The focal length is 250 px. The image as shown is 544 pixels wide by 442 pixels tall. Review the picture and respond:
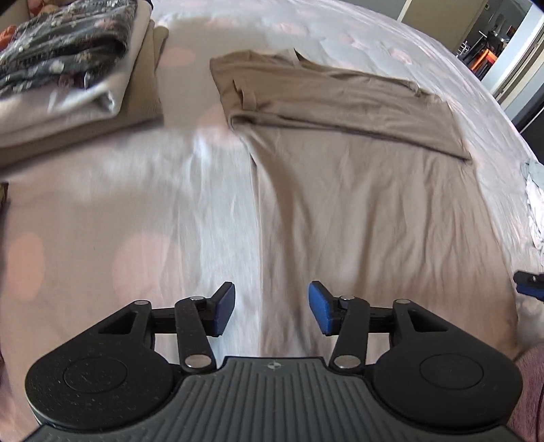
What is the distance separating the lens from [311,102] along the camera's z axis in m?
0.306

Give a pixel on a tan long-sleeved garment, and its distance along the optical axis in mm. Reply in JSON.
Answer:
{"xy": [357, 190], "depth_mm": 262}

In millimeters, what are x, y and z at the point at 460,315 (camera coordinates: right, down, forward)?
(223, 104, 225)

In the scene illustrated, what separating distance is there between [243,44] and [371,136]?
0.274 metres

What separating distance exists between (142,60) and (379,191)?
32.4 cm

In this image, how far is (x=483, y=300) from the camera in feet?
0.786

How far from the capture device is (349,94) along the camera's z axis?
0.339 metres

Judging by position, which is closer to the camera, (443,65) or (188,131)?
(188,131)

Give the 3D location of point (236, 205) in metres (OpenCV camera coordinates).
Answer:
(-0.033, -0.020, 0.231)

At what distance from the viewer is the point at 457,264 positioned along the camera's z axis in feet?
0.830

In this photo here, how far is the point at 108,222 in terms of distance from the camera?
0.200m

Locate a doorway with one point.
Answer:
[493, 37]

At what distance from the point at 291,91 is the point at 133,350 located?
33.4 cm

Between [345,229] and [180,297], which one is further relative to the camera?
[345,229]

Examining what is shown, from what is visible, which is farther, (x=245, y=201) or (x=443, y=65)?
(x=443, y=65)

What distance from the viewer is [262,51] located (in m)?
0.355

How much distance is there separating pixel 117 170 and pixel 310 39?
0.454 metres

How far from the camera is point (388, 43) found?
52.2 cm

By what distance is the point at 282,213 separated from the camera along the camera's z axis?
9.01 inches
